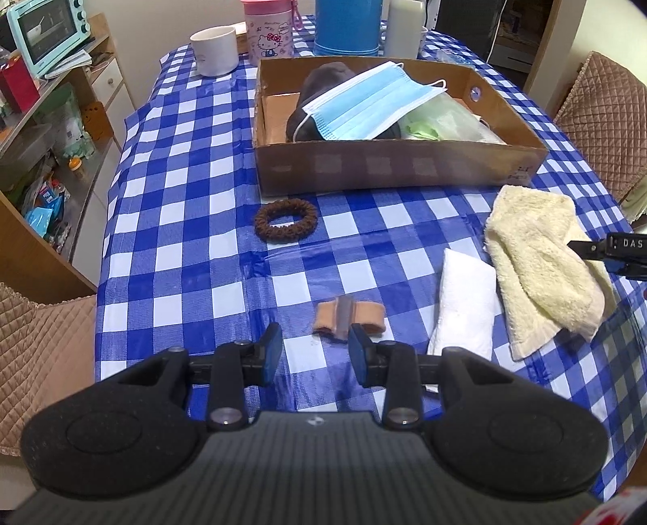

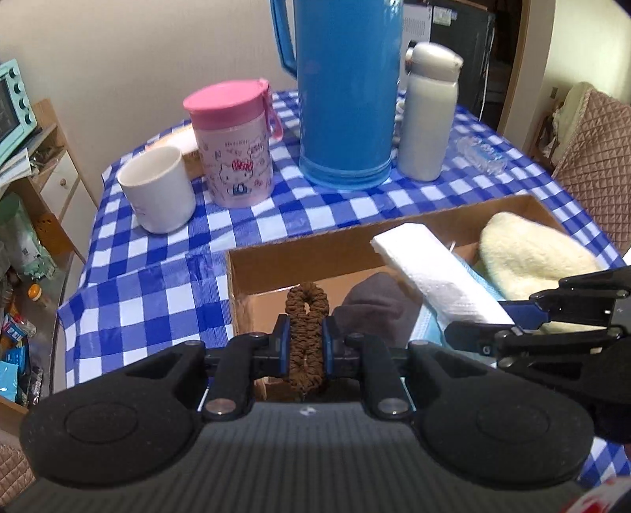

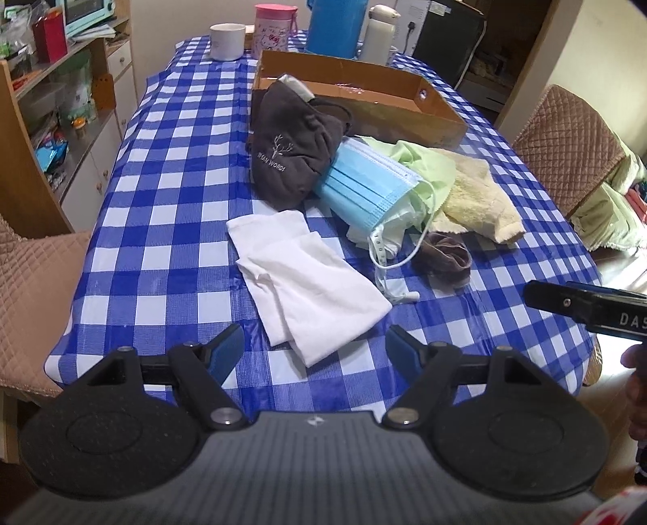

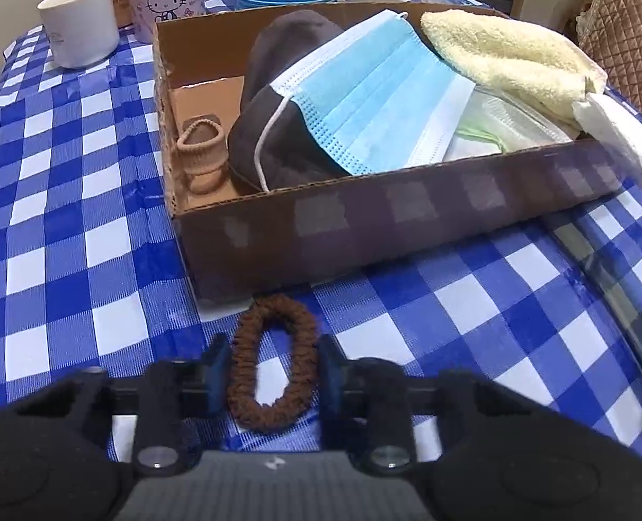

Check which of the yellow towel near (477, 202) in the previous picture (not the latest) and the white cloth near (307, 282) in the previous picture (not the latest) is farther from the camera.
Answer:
The yellow towel.
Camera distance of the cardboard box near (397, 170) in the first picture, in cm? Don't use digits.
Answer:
Twenty-eight centimetres.
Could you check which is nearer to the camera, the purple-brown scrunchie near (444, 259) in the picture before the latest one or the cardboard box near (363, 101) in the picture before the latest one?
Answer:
The purple-brown scrunchie.
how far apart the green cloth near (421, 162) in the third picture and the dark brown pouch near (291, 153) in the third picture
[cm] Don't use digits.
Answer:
Seventeen centimetres.
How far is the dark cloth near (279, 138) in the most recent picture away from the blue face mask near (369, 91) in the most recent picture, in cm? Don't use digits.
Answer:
Seven centimetres.
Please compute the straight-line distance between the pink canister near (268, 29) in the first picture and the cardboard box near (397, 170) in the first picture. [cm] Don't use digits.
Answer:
Thirty-seven centimetres.
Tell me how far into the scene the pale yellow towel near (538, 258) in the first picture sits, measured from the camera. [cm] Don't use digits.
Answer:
Twenty-three centimetres.
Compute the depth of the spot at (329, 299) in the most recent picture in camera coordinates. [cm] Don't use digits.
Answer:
Nineteen centimetres.
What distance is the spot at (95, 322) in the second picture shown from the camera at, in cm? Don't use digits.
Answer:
Twenty-four centimetres.
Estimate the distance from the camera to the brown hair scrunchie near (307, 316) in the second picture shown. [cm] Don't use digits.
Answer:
Fifteen centimetres.
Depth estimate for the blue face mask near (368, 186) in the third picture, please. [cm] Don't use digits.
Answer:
Twenty-eight centimetres.
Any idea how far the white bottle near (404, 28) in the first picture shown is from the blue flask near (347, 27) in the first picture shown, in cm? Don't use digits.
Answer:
Eleven centimetres.
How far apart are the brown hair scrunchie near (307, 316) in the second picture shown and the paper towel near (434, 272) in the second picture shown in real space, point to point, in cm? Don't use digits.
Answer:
Eight centimetres.
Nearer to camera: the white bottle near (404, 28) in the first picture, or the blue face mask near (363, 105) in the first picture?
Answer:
The blue face mask.
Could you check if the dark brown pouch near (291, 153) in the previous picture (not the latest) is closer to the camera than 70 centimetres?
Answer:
Yes.
